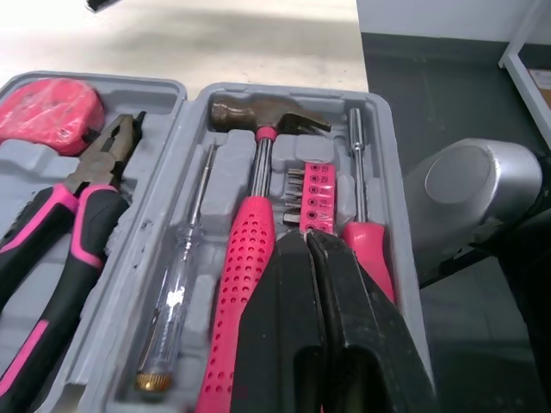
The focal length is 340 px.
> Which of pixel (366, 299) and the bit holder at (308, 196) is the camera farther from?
bit holder at (308, 196)
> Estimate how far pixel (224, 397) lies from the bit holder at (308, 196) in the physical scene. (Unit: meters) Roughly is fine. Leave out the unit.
0.10
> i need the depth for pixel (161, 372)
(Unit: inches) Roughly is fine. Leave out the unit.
5
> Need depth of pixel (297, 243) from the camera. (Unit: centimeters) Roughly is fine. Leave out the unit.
8
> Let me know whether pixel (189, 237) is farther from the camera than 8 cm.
yes
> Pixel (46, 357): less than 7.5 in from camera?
yes
